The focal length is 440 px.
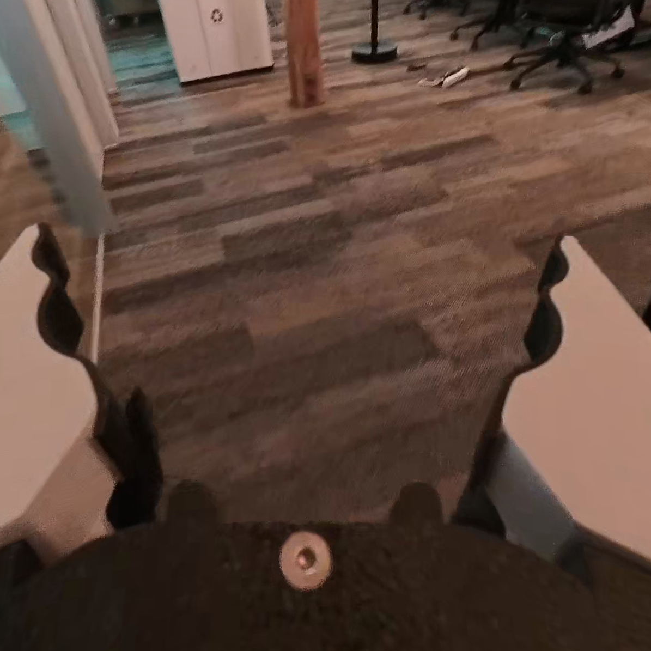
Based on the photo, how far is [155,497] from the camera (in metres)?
1.08

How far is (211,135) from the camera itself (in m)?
2.49

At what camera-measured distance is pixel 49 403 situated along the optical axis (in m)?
0.07

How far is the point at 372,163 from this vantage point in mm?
2134

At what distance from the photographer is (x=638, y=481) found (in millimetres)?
69

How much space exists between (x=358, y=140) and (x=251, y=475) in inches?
73.92

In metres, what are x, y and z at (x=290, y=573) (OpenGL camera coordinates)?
(-0.004, -0.027, -0.055)

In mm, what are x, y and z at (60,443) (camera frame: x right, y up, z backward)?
(-40, -17, -67)

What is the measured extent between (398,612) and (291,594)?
0.037ft

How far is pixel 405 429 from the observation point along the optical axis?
46.16 inches

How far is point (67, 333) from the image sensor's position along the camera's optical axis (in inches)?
3.75

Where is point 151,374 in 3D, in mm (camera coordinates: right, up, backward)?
(-526, -128, -1317)

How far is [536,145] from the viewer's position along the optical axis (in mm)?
2156

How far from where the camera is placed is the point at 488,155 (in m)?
2.12
